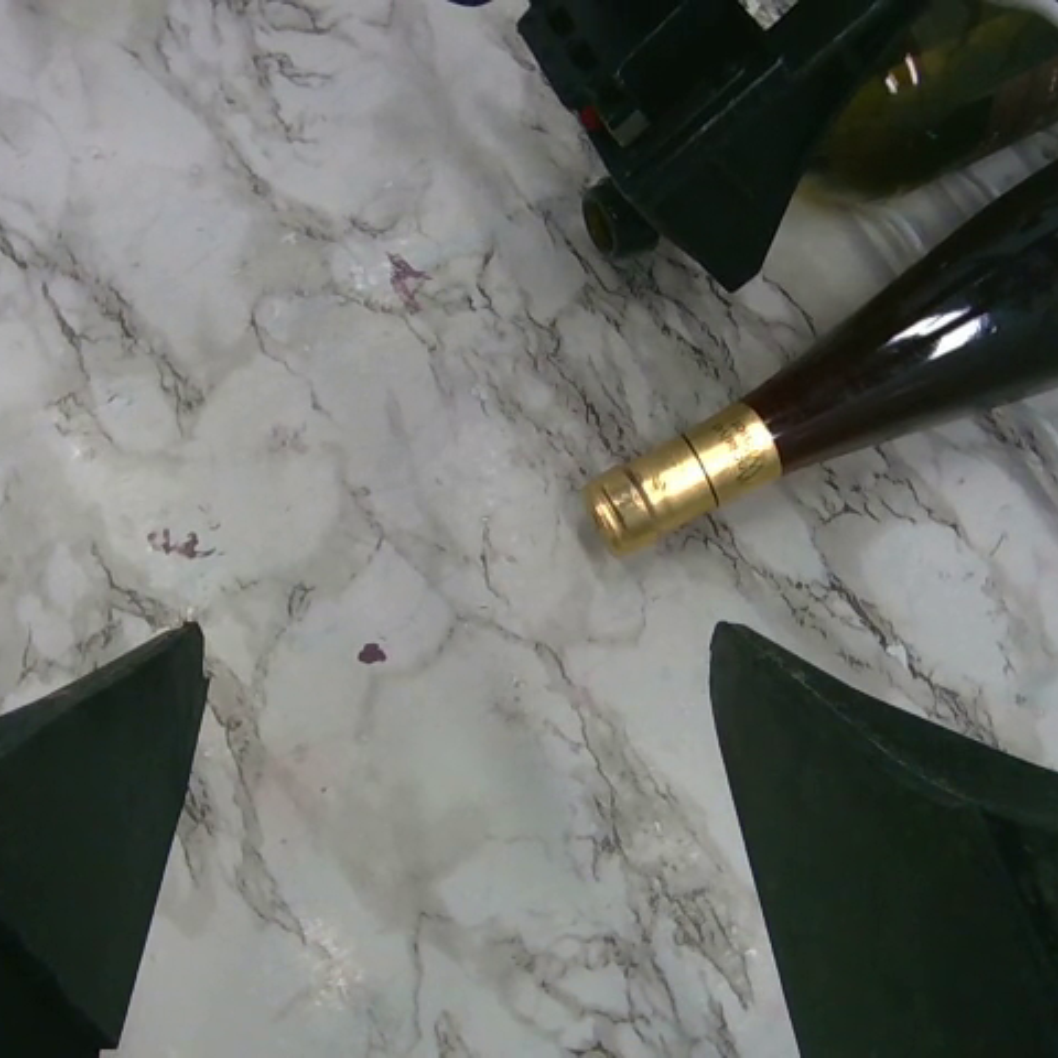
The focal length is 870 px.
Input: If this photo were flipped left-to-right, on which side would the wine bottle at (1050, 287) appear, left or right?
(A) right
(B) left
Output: B
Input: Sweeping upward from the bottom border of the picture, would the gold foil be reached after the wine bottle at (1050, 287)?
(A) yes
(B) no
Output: B
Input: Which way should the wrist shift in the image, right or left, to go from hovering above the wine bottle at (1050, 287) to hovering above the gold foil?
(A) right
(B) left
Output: B
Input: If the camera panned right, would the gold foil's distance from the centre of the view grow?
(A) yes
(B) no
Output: B
